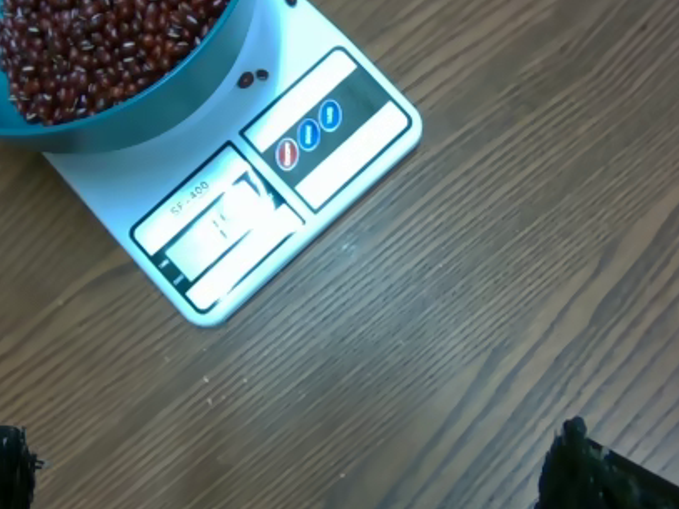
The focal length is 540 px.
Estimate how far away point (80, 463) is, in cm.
26.8
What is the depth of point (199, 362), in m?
0.271
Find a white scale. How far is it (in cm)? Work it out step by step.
Pixel: (217, 197)
Endpoints: (123, 248), (353, 44)
Apparent size = √((353 − 123)² + (248 − 44)²) = 307 px
True size ≈ 15.2 cm
Distance = focal length × true size ÷ apparent size = 540 × 15.2 ÷ 307 = 26.7 cm
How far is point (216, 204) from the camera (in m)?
0.265
